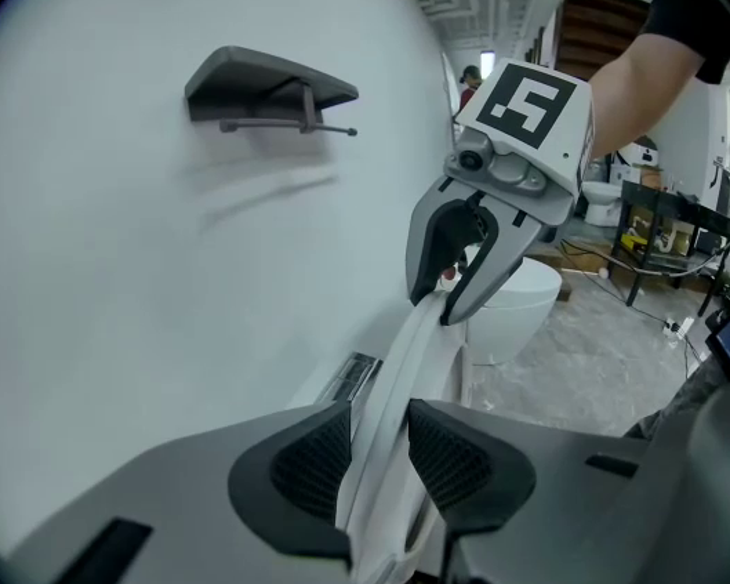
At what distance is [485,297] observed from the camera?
0.13m

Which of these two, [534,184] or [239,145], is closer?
[534,184]

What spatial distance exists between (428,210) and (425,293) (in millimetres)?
71

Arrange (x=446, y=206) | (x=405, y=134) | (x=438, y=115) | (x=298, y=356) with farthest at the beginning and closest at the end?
1. (x=438, y=115)
2. (x=405, y=134)
3. (x=298, y=356)
4. (x=446, y=206)

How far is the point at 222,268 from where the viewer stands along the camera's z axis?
0.857 ft

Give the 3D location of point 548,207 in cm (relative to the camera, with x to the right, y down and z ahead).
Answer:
(11.8, -5.6, 10.2)

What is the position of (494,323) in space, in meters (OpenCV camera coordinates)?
(0.540, 0.133, 0.771)

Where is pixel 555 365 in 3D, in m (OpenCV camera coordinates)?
(0.997, 0.387, 0.811)

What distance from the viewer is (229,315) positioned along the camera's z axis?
0.899ft

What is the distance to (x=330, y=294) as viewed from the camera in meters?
0.47

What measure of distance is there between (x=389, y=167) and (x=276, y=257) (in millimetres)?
570

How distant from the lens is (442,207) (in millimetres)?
155

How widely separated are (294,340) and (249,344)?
0.10 metres

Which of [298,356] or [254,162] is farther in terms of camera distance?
[298,356]

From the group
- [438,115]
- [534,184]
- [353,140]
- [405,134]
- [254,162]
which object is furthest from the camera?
[438,115]

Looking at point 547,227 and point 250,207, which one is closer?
point 547,227

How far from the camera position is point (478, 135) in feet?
0.35

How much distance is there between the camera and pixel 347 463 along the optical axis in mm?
97

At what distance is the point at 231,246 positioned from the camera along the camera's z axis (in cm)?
26.8

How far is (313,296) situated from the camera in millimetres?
425

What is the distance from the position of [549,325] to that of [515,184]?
144.1 cm

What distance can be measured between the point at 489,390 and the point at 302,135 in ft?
3.79

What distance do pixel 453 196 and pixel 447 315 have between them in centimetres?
9.4
